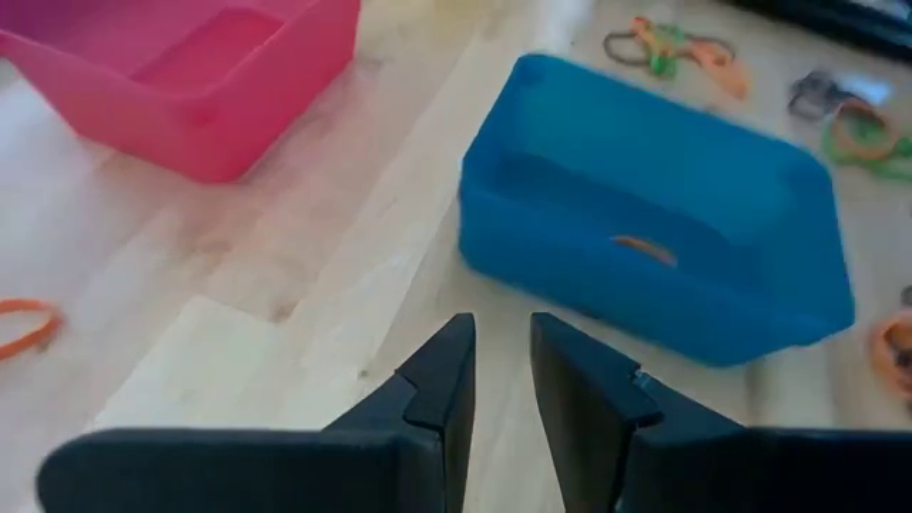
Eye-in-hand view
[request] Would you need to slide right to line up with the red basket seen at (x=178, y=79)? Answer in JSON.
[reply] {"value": false}
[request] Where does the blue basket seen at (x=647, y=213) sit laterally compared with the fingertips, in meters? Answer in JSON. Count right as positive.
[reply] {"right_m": 0.113}
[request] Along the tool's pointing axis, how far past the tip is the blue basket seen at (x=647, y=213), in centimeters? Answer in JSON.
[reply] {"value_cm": 20.1}
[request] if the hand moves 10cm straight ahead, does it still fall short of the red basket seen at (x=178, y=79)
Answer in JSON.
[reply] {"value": true}
